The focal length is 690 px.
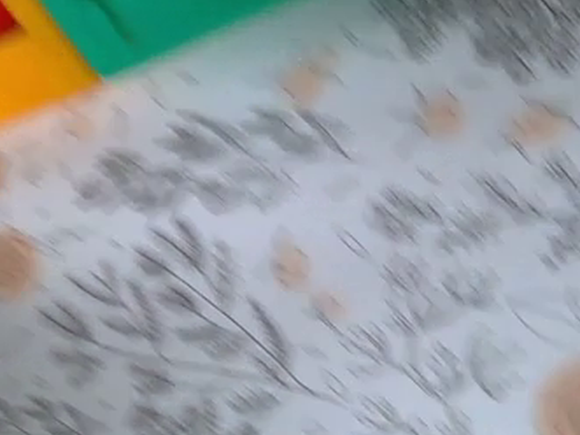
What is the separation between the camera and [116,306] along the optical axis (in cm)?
25.5

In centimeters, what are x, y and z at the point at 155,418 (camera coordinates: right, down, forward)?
(-5.0, 7.4, 25.0)

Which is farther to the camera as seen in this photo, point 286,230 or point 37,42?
point 286,230

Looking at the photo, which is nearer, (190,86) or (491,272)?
(491,272)

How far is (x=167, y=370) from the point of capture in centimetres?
24.8

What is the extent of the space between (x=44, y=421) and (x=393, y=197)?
0.530 ft

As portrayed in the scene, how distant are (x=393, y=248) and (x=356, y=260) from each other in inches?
0.50

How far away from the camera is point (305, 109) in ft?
0.76

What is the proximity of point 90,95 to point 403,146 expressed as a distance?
0.396 feet

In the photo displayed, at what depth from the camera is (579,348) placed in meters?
0.21

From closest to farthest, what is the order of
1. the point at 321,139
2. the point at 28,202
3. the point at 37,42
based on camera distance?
the point at 37,42 < the point at 321,139 < the point at 28,202

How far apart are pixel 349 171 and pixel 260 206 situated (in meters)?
0.03

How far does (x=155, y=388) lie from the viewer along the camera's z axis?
9.84 inches

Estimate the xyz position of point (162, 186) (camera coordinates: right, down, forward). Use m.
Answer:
(-0.047, -0.011, 0.249)

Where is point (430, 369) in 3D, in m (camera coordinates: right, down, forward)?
(0.044, 0.048, 0.221)

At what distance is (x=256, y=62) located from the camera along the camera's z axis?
9.37 inches

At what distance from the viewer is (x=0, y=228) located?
0.27 metres

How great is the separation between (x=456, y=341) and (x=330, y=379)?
43 mm

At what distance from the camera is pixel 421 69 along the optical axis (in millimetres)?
221

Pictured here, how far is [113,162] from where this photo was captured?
25.5 cm

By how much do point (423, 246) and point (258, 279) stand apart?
57 millimetres

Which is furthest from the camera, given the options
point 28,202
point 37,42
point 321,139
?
point 28,202
